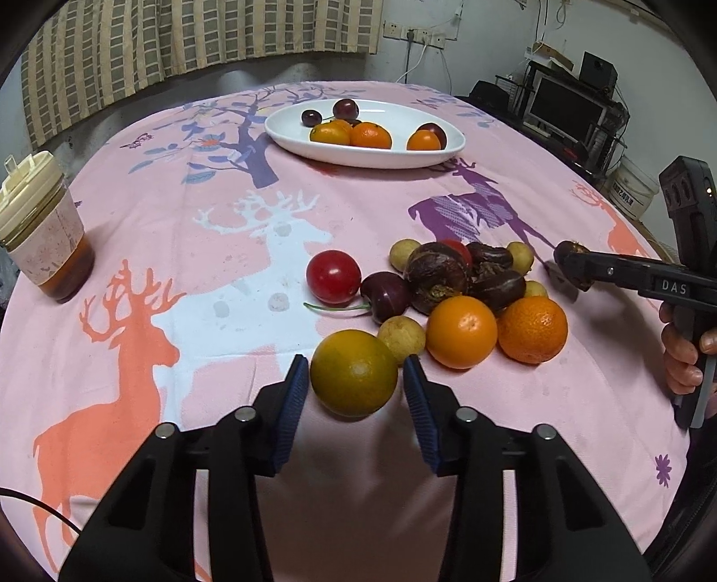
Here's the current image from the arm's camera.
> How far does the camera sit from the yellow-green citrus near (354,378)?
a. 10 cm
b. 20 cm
a
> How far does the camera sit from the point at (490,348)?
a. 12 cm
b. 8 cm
a
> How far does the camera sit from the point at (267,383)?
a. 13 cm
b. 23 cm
a
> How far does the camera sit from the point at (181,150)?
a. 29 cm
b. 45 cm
a
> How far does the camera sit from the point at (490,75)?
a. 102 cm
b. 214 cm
a
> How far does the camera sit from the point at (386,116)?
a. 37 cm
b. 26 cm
a
